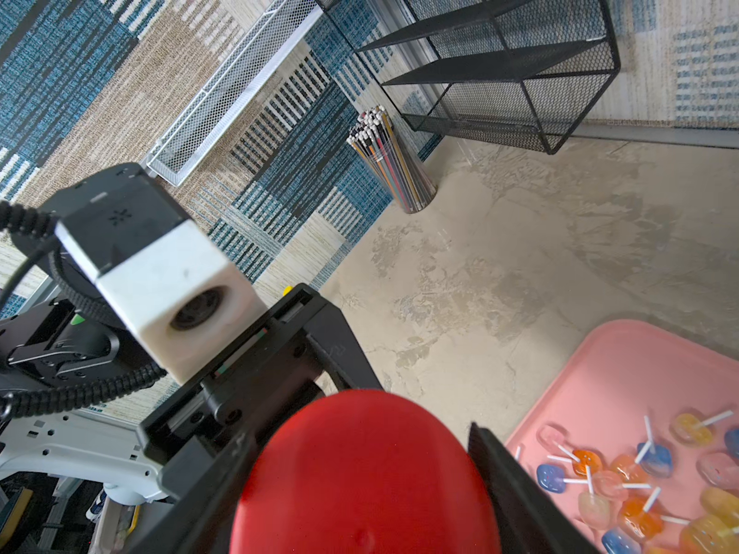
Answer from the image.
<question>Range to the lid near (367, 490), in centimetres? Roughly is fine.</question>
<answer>8 cm</answer>
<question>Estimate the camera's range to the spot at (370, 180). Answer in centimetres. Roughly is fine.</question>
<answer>75 cm</answer>
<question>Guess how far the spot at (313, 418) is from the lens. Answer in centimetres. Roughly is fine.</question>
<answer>9 cm</answer>
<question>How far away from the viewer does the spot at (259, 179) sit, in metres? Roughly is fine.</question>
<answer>0.65 m</answer>
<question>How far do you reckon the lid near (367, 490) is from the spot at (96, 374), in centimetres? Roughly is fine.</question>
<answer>21 cm</answer>
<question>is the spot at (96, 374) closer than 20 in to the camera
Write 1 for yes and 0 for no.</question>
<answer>1</answer>
